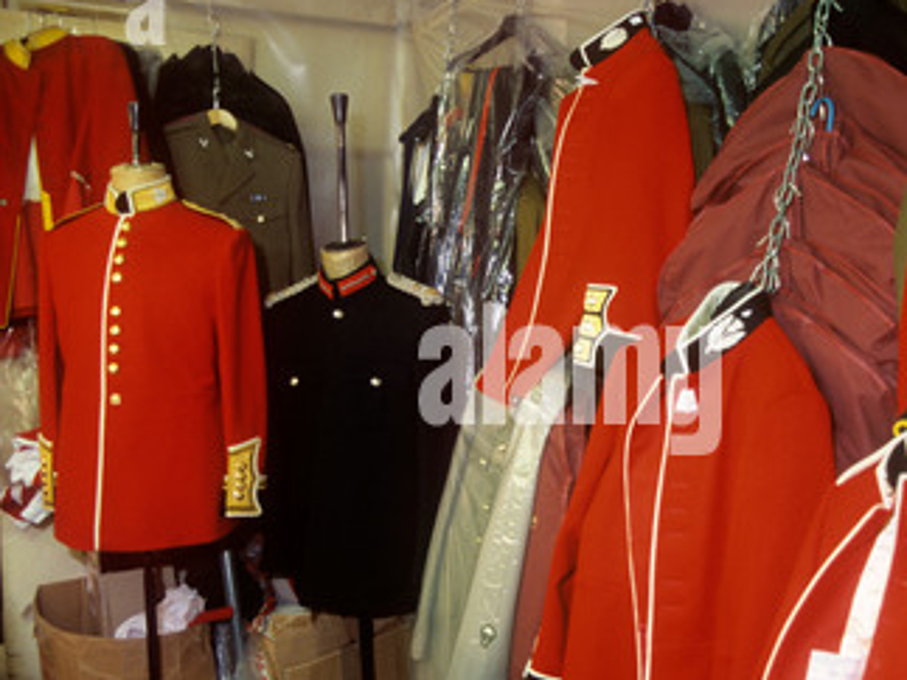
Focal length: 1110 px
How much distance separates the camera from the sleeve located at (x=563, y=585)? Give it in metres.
~1.608 m
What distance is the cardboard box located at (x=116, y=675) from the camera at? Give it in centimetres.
~252.1 cm
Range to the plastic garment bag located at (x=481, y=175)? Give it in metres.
~2.117 m
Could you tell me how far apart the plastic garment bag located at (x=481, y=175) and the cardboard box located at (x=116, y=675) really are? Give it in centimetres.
~141.6 cm
